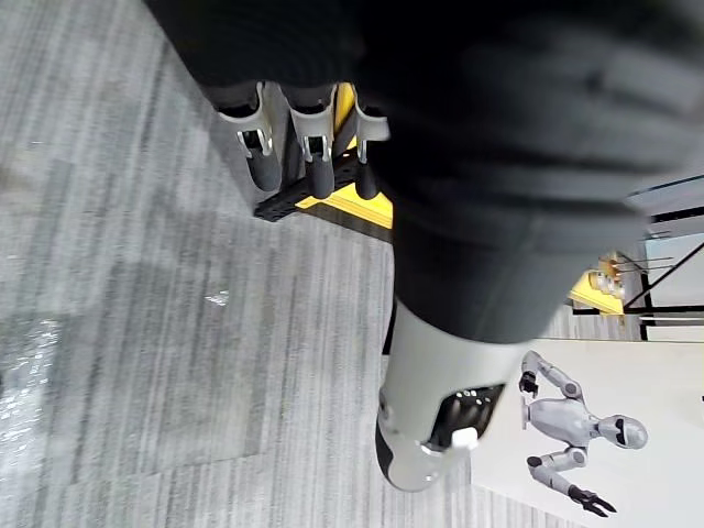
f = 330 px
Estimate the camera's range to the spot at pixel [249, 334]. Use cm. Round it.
64 cm.
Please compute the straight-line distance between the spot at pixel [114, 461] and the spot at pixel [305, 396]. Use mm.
324 mm.
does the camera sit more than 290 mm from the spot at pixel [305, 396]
Yes.
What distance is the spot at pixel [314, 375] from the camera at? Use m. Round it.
0.72 m.
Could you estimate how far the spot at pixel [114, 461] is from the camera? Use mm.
490 mm.
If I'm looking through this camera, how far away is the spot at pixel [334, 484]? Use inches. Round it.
28 in.
